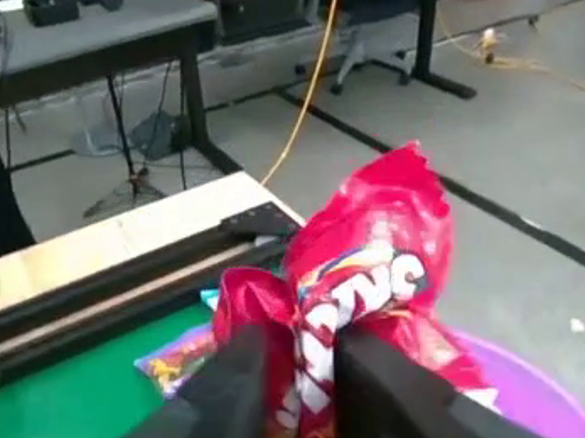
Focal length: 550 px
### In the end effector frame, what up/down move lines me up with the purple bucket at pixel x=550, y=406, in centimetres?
down: 8.3 centimeters

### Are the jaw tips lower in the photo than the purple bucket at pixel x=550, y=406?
no

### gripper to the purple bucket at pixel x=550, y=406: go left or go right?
right

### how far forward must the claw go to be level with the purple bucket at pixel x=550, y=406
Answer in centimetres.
9.4 centimeters

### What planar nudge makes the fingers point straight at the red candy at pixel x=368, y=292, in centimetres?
right: 1.0 centimeters / up: 1.4 centimeters

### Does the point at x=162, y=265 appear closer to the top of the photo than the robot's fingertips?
yes

